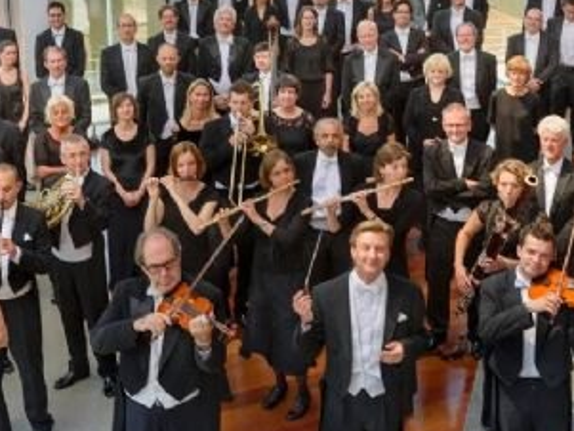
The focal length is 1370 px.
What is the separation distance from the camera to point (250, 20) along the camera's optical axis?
1234 centimetres

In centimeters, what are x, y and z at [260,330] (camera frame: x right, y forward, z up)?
(-14, 715, -60)

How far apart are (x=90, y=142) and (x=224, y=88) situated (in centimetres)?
296

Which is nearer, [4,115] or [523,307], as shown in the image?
[523,307]

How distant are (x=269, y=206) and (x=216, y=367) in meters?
1.82

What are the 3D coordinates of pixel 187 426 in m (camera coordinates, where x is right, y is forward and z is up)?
(-0.40, 5.45, -0.84)

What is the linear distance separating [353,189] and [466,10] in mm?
5583

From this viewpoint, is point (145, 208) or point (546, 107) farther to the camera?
point (546, 107)

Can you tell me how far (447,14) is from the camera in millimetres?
12389

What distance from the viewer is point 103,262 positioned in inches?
290

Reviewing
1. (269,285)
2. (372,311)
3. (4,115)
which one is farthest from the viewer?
(4,115)

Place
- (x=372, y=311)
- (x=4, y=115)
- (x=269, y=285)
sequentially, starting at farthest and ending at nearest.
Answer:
1. (x=4, y=115)
2. (x=269, y=285)
3. (x=372, y=311)

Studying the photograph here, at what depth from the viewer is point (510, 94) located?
29.0 feet

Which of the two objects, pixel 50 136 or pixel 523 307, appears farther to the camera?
pixel 50 136

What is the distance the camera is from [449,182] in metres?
7.36

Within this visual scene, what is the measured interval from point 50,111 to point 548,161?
2.82 m

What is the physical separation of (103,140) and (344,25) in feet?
15.8

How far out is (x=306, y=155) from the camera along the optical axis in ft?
24.0

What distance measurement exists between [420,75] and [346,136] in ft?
10.8

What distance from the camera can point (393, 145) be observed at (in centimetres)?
699

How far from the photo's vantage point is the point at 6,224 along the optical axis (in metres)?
6.63

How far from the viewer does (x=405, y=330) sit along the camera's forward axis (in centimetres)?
527

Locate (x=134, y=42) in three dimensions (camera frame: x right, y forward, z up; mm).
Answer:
(-1177, 10543, 1331)
